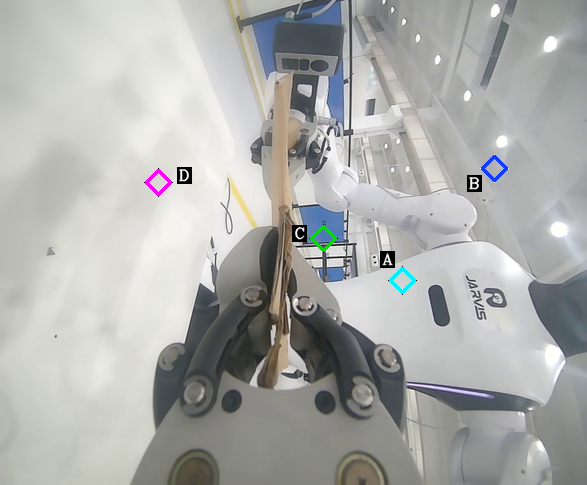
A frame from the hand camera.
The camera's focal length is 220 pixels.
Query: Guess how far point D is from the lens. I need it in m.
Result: About 0.353 m
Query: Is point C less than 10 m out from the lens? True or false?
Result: True
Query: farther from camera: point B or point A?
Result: Point B
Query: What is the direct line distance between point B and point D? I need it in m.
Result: About 5.380 m
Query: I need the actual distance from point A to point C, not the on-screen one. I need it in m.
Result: About 4.052 m
